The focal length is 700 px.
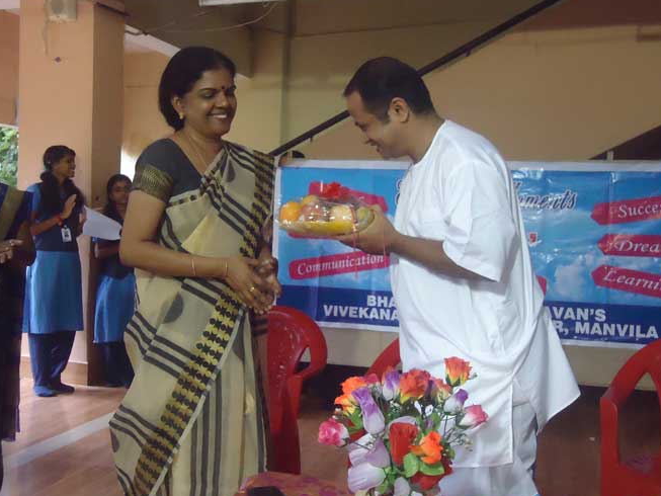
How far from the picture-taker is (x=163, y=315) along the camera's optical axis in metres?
1.74

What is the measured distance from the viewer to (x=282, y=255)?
13.4 ft

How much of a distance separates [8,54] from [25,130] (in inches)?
128

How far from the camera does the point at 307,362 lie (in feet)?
14.2

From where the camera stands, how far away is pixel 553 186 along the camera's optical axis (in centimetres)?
372

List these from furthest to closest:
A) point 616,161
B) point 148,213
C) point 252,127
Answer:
point 252,127, point 616,161, point 148,213

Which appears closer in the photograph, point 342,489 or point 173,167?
point 342,489

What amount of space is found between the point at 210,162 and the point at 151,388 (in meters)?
0.58

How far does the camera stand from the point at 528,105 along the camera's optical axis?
5.18m

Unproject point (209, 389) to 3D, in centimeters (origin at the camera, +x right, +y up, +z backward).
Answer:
(-30, -35, -174)

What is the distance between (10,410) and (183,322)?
1.12 m

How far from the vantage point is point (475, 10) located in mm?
7015

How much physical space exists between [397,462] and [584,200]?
10.1 feet

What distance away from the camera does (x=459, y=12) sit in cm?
706

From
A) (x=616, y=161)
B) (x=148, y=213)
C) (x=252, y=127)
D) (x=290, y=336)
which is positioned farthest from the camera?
(x=252, y=127)

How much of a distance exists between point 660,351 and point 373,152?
4.11m

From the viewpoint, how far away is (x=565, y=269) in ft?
12.1

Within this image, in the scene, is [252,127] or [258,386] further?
[252,127]

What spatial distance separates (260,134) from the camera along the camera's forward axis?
778 cm

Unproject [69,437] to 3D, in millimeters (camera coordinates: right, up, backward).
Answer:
(-1367, -993, -3687)

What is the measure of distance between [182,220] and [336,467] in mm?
2050

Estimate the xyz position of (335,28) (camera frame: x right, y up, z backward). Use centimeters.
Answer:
(5, 237, -747)

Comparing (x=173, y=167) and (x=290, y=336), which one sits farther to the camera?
(x=290, y=336)
